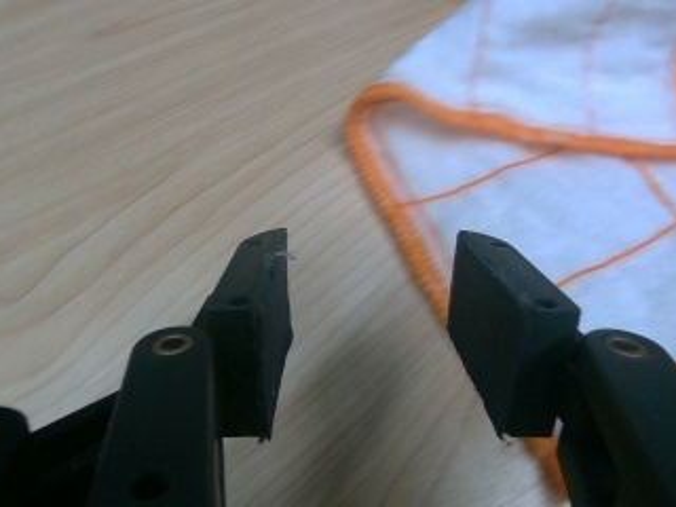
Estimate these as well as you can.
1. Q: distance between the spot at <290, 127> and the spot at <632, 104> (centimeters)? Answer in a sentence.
In the real scene, the spot at <290, 127> and the spot at <632, 104> are separated by 13.3 centimeters, point to point.
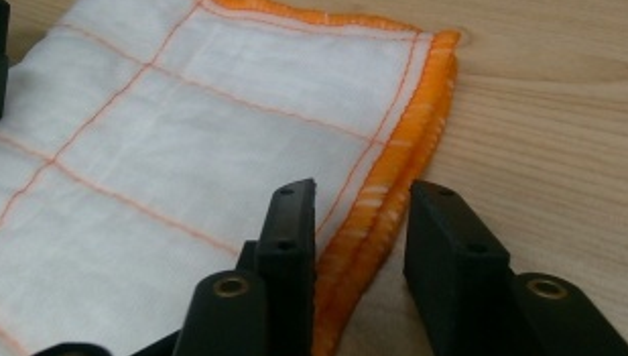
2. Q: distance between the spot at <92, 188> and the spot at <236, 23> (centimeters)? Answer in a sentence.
In the real scene, the spot at <92, 188> and the spot at <236, 23> are separated by 7.3 centimeters, point to point.
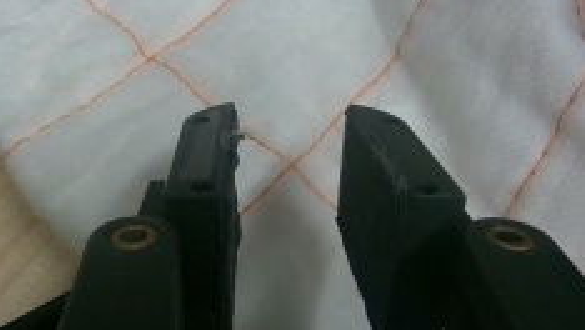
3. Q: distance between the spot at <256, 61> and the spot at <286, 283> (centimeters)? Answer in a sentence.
In the real scene, the spot at <256, 61> and the spot at <286, 283> are separated by 5.7 centimeters, point to point.
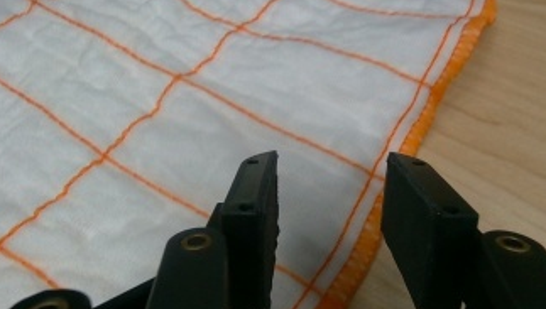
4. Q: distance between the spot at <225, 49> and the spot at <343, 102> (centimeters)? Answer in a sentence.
In the real scene, the spot at <225, 49> and the spot at <343, 102> are separated by 6.0 centimeters, point to point.
